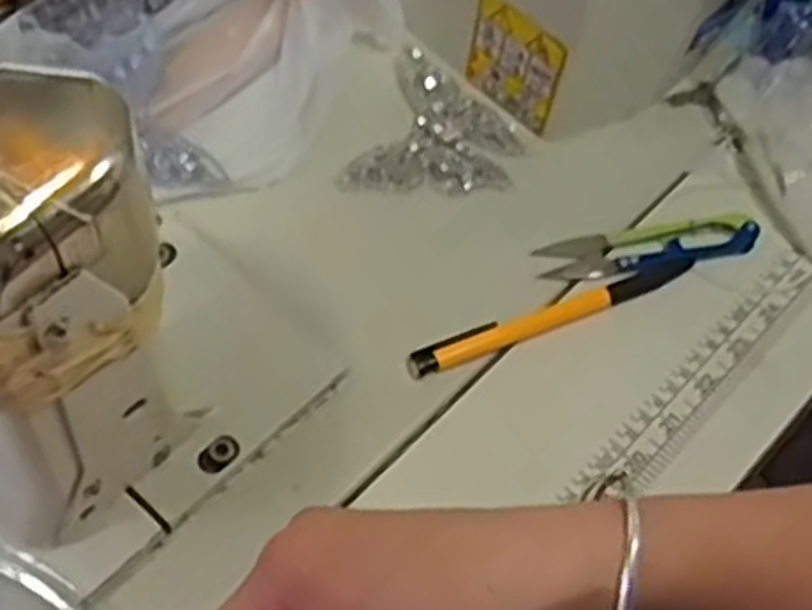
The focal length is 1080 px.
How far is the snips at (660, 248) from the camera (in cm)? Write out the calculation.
Opposite edges: (536, 257), (758, 223)
Real size across the view ≈ 10.3 cm
Apparent size = sqrt((758 - 536)^2 + (257 - 223)^2) = 225 px
Distance from the camera = focal length * real size / apparent size = 1080 * 10.3 / 225 = 49.4 cm
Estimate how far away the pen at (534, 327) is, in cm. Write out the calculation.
Opposite edges: (407, 370), (690, 269)
Real size across the view ≈ 13.4 cm
Apparent size = sqrt((690 - 407)^2 + (370 - 269)^2) = 300 px
Distance from the camera = focal length * real size / apparent size = 1080 * 13.4 / 300 = 48.2 cm
